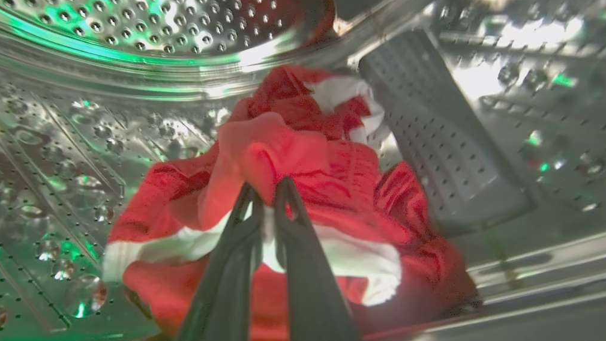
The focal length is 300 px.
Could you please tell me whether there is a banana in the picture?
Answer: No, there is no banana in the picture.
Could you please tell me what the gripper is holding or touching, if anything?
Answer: The gripper is pinching a piece of red and white fabric.
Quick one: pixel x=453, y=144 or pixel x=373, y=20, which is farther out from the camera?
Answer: Pixel x=373, y=20
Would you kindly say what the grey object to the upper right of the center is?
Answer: A grey drum paddle with small holes or dots
